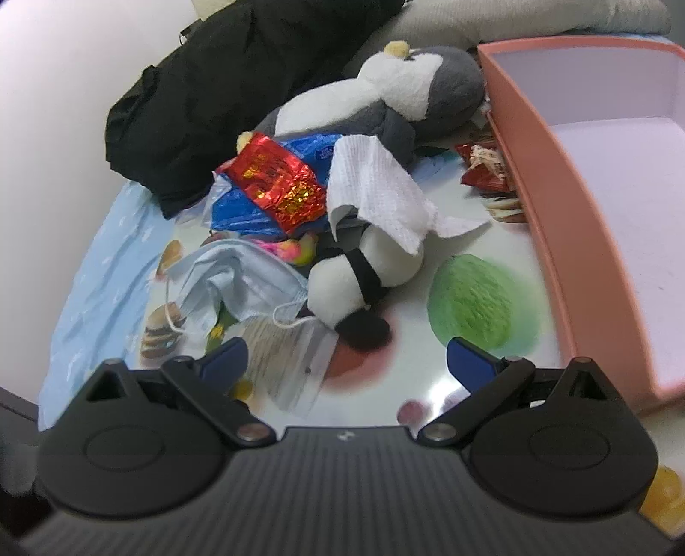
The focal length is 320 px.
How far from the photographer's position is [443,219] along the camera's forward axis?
285 mm

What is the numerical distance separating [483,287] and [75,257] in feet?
4.738

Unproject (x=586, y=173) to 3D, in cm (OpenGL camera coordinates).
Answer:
(25.0, 9.6, -25.5)

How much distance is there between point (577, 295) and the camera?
14.9 centimetres

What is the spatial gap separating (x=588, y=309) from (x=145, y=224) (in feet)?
2.323

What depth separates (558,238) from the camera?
0.175 meters

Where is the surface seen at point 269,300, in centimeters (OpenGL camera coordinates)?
(-6.9, -3.2, -27.3)

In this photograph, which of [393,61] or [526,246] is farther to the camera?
[393,61]

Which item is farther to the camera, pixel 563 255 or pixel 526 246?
pixel 526 246

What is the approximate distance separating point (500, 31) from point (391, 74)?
313mm

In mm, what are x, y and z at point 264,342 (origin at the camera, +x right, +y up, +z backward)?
(-68, -64, -248)

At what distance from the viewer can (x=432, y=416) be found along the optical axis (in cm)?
19.9

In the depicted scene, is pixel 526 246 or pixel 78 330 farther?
pixel 78 330

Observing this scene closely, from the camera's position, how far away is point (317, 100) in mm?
316

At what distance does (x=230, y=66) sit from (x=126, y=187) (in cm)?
63.9

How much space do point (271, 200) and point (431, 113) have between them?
0.190 metres

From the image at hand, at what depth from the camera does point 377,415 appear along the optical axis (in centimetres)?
21.4

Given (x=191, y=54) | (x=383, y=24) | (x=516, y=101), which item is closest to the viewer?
(x=516, y=101)

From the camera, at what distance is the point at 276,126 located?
1.162ft

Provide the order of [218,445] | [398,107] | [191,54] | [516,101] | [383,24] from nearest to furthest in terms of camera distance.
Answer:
[218,445] < [516,101] < [398,107] < [383,24] < [191,54]

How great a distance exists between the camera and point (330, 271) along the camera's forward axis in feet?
0.806

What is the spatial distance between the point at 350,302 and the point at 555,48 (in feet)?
1.123

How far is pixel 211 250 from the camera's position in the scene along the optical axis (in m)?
0.275
